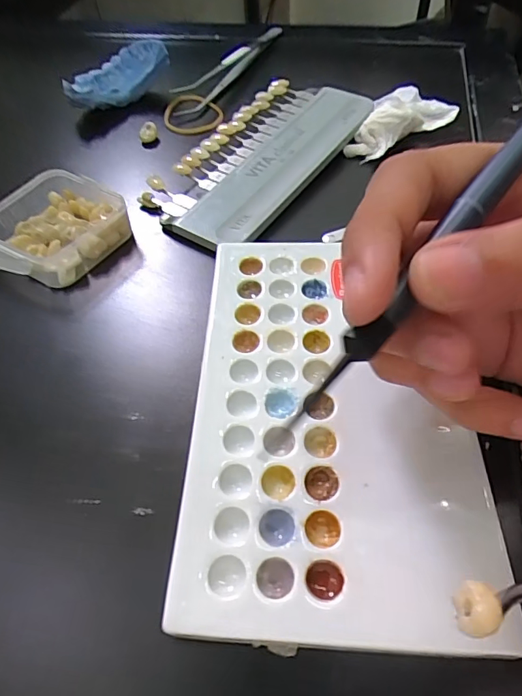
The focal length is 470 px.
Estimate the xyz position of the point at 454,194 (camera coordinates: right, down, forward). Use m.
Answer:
(0.048, -0.038, 0.117)

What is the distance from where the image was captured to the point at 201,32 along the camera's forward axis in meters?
0.381

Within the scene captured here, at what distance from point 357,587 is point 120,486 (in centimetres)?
68.0

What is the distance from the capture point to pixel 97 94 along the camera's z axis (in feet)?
0.973

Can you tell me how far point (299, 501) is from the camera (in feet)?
0.465

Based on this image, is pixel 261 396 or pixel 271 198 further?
pixel 271 198

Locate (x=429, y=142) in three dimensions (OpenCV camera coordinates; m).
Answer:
(0.102, -0.125, 0.286)

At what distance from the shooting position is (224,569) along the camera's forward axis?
132mm

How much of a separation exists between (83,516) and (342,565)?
0.718 metres

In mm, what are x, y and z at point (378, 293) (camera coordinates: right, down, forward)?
(25, -11, 99)

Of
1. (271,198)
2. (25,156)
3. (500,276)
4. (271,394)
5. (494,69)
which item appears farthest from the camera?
(25,156)

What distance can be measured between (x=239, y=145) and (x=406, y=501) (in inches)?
8.41

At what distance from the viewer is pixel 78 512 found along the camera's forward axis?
0.745m

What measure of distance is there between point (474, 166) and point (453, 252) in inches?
1.25

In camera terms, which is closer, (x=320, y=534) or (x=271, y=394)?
(x=320, y=534)

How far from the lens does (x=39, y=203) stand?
0.242 m

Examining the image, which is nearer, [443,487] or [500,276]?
[500,276]

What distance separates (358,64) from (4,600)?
806 mm

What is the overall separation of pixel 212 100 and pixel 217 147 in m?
0.075

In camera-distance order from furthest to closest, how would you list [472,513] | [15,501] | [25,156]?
[15,501]
[25,156]
[472,513]

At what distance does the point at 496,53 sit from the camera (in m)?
0.339

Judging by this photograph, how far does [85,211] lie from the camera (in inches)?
9.36

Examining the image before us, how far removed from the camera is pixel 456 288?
10.2cm
